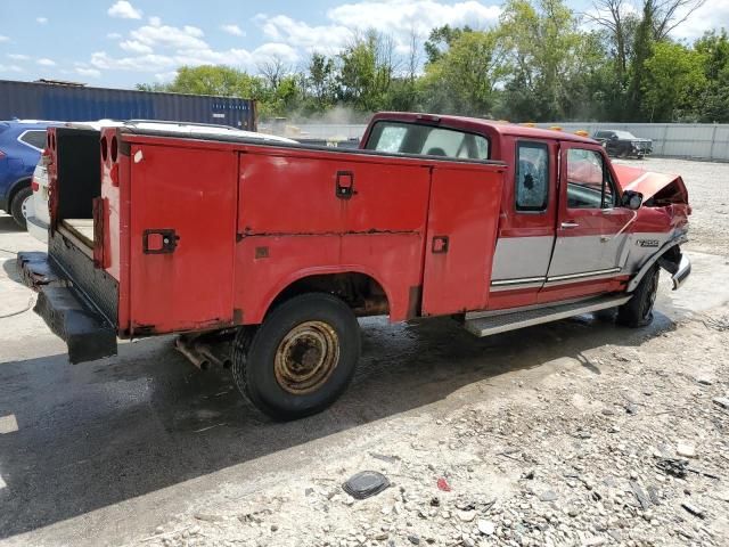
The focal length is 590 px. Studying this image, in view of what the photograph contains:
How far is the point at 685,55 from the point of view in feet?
156

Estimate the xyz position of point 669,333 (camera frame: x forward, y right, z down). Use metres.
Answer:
(6.62, 3.42, 0.67)

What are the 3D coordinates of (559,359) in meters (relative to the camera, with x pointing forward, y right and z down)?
(5.59, 1.85, 0.82)

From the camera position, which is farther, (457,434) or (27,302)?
(27,302)

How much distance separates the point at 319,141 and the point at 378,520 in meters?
9.44

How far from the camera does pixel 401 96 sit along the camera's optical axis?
223 feet

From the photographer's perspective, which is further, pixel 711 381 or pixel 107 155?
pixel 711 381

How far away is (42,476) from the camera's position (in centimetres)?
322

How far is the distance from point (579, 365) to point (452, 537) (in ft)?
9.78

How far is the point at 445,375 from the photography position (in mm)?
5020

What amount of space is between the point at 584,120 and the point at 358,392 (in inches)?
2253

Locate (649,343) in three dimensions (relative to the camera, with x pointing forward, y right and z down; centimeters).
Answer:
(623, 302, 74)

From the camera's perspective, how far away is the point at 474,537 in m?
2.95

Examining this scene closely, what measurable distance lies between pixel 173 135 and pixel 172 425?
193cm

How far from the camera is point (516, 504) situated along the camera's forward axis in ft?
10.6

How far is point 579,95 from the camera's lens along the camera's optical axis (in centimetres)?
5672

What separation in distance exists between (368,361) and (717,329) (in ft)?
14.3

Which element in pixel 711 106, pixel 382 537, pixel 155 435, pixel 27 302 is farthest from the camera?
pixel 711 106

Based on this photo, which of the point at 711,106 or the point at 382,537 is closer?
the point at 382,537

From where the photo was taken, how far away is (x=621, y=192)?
19.4 feet

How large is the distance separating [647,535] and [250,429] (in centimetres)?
240

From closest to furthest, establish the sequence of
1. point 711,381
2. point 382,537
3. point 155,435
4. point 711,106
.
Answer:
point 382,537 → point 155,435 → point 711,381 → point 711,106

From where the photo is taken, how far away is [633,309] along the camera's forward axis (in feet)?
21.6
